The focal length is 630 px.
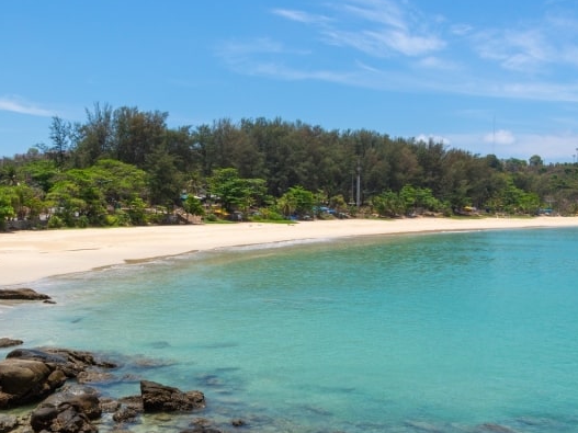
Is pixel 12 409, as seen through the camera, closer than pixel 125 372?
Yes

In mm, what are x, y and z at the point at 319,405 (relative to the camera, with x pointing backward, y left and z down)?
(-11245, -552, 3398)

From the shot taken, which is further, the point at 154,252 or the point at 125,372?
the point at 154,252

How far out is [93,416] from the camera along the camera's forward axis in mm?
10068

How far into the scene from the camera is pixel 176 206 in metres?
69.0

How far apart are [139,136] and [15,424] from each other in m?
68.2

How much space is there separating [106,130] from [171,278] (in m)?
53.5

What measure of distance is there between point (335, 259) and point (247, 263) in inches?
253

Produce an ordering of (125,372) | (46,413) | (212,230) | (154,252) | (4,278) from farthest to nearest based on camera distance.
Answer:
(212,230)
(154,252)
(4,278)
(125,372)
(46,413)

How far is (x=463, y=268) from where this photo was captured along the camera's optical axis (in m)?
36.1

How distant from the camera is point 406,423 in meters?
10.4

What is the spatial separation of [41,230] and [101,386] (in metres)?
40.7

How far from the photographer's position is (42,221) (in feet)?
172

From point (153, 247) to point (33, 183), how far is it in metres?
28.7

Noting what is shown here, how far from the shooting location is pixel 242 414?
34.6 feet

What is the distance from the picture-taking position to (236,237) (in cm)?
5119

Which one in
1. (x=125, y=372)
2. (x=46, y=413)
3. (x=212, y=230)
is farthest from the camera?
(x=212, y=230)

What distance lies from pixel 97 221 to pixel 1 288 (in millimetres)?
33221

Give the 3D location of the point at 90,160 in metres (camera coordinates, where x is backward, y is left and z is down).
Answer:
(-73.61, 23.02, -6.44)

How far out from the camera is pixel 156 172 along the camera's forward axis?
66.4 meters

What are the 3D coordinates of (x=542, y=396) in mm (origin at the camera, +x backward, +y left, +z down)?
(-12361, -5021, 3570)

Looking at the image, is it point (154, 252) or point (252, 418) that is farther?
point (154, 252)

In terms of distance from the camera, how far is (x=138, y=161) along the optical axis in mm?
74947
